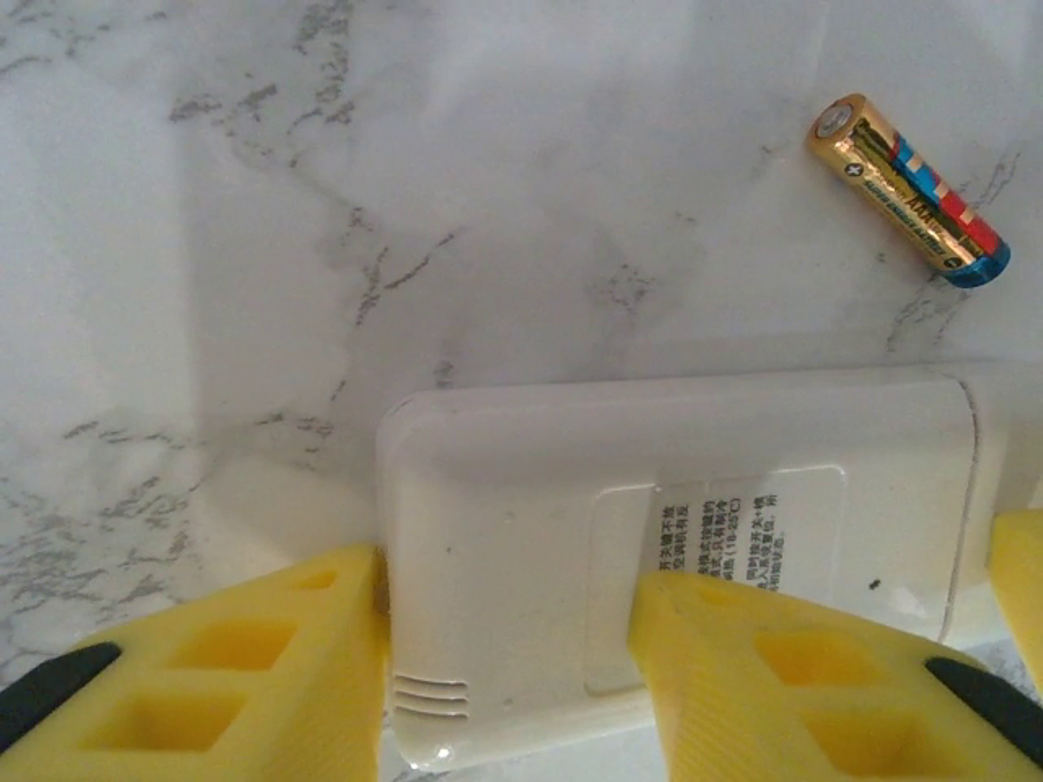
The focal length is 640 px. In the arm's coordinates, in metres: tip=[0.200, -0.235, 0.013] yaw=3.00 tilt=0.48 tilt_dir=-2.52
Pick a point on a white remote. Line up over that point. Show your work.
White remote: at (685, 489)
Where the gripper would land: (525, 587)
Error right in the image ≈ 0.018 m
Error up in the image ≈ 0.018 m
Image right, in the arm's axes = (cos(yaw), sin(yaw)) = (cos(3.00), sin(3.00)) = (-0.990, 0.141)
Image up, in the arm's axes = (-sin(yaw), cos(yaw)) = (-0.141, -0.990)
Move = error right · image right + error up · image up = 0.018 · (-0.990, 0.141) + 0.018 · (-0.141, -0.990) = (-0.020, -0.015) m
Goal = tip + move = (0.200, -0.235) + (-0.020, -0.015) = (0.180, -0.250) m
Distance to move = √((-0.020)² + (-0.015)²) = 0.025 m
Lined up before moving (within 0.02 m)? 0.025 ≥ 0.02, so no
